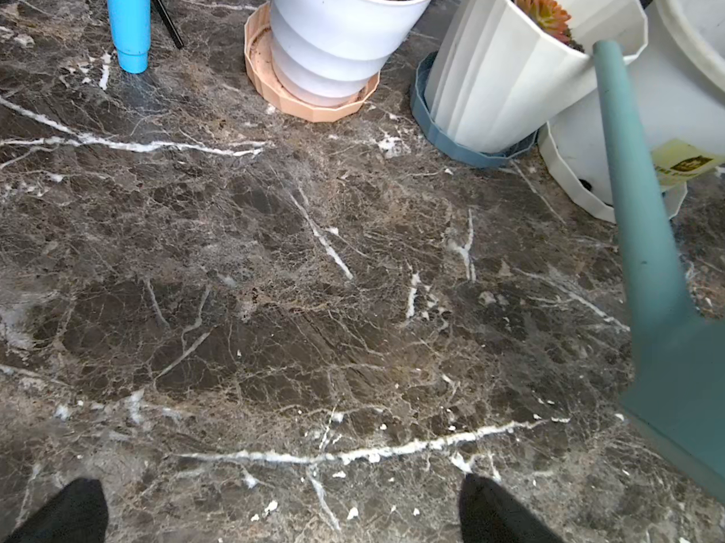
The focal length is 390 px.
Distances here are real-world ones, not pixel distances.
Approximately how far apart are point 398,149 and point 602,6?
0.19m

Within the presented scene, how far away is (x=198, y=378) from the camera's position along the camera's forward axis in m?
0.24

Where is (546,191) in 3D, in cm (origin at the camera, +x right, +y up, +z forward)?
(18.0, 7.7, 44.5)

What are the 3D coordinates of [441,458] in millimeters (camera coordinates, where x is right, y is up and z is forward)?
(53, -126, 294)

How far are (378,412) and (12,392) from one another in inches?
9.48

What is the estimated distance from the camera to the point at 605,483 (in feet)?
1.12

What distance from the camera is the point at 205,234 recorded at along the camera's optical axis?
283 mm

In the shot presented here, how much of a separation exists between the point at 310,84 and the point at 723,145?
33.5 centimetres

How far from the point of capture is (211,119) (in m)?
0.32

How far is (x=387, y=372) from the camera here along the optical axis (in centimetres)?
30.2

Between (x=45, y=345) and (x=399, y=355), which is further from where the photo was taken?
(x=399, y=355)

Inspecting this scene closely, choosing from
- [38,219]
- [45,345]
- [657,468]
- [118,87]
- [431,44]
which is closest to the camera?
[45,345]

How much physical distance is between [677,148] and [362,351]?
1.028 ft

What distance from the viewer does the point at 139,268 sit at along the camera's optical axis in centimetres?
25.3

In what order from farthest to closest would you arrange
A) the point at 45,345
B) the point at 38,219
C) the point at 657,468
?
the point at 657,468 → the point at 38,219 → the point at 45,345

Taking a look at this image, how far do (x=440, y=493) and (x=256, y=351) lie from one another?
0.517 feet

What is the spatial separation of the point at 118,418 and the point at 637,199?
1.048 ft

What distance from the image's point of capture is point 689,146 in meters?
0.39

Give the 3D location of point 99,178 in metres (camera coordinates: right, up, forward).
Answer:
(-0.202, 0.068, 0.264)

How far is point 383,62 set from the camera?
1.094ft

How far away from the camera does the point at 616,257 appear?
0.44 metres

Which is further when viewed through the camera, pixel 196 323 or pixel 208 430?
pixel 196 323
